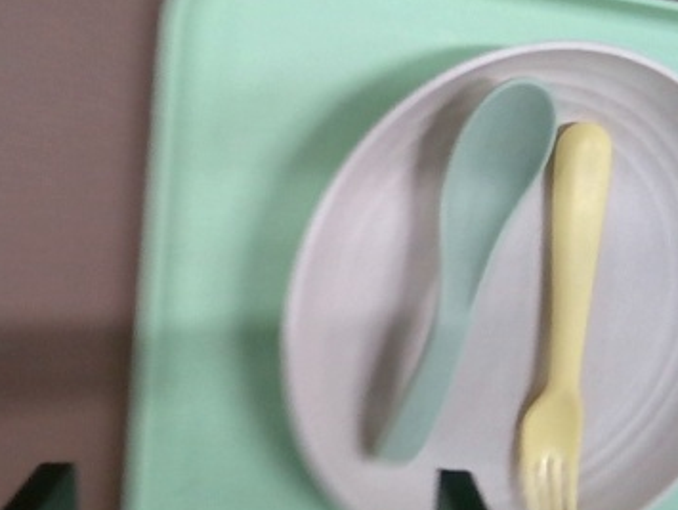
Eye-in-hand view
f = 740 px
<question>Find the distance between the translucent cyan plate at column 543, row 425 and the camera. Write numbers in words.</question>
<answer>Translucent cyan plate not found</answer>
<question>Estimate how far from the lens the plate at column 677, row 272 is. Write numbers in words.</question>
<answer>Twelve inches</answer>
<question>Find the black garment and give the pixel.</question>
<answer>Not in this picture</answer>
